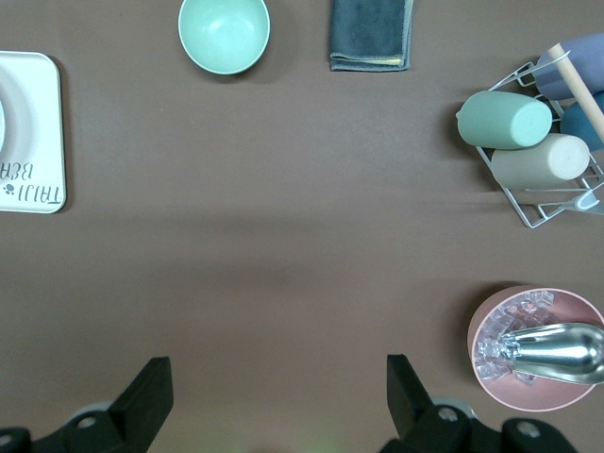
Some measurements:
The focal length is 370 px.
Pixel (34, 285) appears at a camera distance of 67 cm.
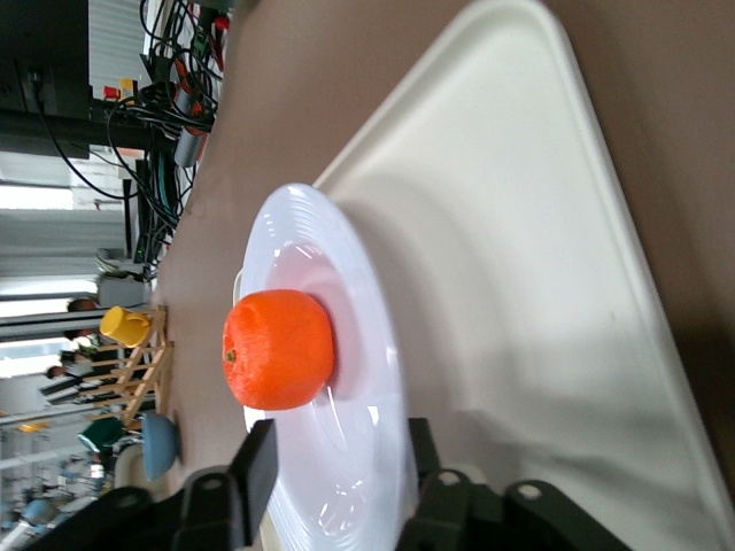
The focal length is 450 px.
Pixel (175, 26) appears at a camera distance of 62 cm.
